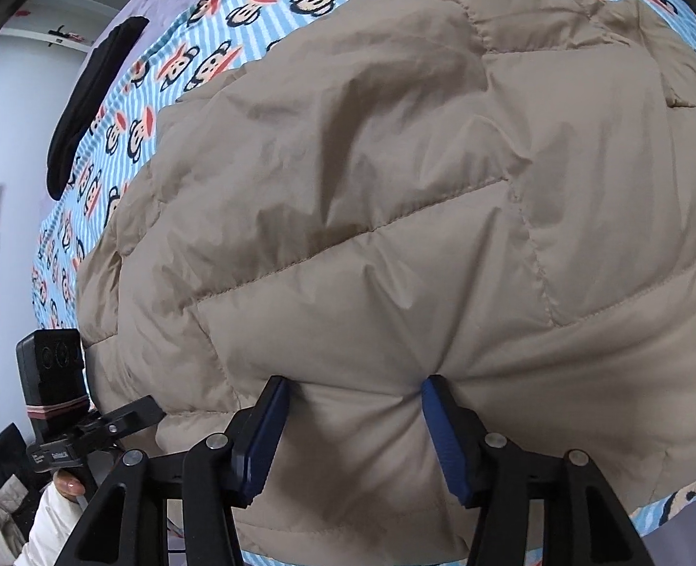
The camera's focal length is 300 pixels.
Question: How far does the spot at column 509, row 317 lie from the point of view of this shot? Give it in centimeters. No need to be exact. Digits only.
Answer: 8

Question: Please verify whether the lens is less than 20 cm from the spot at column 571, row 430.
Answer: Yes

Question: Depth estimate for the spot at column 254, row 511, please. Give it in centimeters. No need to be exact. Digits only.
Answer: 12

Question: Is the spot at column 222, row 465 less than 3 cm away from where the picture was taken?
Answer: No

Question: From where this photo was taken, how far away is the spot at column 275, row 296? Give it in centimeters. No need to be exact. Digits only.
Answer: 11

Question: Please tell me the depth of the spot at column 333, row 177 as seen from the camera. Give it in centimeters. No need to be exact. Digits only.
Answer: 10

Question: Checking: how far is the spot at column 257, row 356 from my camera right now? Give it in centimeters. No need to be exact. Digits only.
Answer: 11

